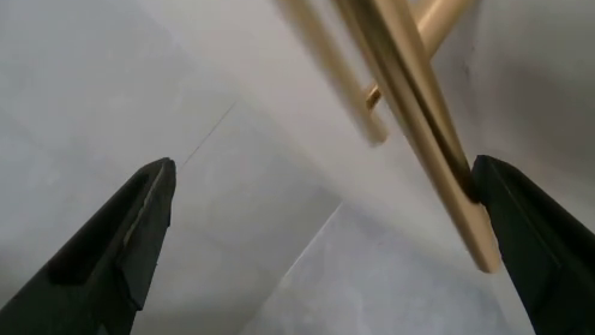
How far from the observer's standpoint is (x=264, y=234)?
861mm

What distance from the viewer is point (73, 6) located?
1.454ft

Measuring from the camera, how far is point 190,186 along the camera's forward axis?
687 millimetres

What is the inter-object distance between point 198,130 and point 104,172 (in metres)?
0.15

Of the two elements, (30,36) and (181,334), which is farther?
(181,334)

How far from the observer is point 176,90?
56.9 centimetres

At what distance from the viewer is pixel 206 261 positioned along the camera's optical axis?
2.631 ft

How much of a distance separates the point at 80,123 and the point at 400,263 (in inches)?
25.83

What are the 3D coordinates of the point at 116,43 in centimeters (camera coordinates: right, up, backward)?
(-22.2, 15.2, -49.1)

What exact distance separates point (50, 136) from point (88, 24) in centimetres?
14.9

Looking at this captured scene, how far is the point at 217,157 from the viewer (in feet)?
2.25

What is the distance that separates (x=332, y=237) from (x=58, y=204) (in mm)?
601

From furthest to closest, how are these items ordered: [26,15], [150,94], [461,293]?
1. [461,293]
2. [150,94]
3. [26,15]

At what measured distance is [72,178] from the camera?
1.799ft

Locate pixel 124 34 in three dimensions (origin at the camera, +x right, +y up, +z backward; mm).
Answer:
(-213, 163, -490)

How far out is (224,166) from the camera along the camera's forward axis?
706mm

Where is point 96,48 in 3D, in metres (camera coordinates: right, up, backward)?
(-0.242, 0.143, -0.479)

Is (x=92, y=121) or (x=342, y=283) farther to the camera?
(x=342, y=283)

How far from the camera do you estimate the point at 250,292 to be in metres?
0.93

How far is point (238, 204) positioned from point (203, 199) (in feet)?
0.26

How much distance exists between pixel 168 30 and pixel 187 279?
0.49 meters

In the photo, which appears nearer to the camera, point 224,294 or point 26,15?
point 26,15

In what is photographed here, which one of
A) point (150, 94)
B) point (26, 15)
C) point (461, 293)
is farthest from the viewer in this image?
point (461, 293)
